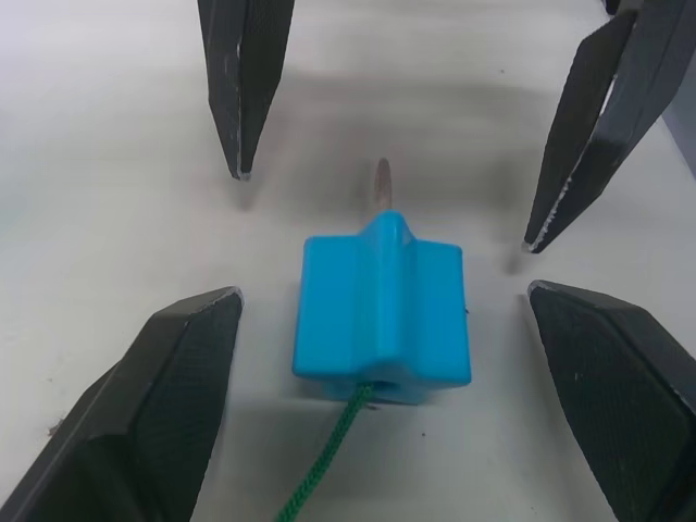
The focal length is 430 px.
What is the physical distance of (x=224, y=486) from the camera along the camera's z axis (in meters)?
0.082

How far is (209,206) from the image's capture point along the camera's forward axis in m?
0.117

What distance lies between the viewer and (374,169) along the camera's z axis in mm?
122

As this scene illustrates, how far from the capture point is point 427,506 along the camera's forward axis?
82mm

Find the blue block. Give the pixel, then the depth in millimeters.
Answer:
(383, 313), 75 millimeters

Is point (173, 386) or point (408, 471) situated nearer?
point (173, 386)

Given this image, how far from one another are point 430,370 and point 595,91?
0.210ft

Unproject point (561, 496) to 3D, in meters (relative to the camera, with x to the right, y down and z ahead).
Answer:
(0.042, 0.046, 0.083)

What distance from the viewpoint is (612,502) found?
6.9cm

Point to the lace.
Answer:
(326, 464)

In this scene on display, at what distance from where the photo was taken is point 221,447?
3.39 inches

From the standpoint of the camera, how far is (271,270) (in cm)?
10.9

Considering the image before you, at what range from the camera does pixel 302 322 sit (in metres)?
0.079

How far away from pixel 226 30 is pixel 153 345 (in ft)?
0.218

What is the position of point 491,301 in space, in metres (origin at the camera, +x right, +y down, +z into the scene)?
(0.035, 0.010, 0.105)

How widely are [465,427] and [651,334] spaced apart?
40 millimetres

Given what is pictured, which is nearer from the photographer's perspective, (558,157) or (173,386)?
(173,386)

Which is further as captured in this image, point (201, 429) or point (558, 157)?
point (558, 157)

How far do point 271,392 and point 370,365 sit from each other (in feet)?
0.098
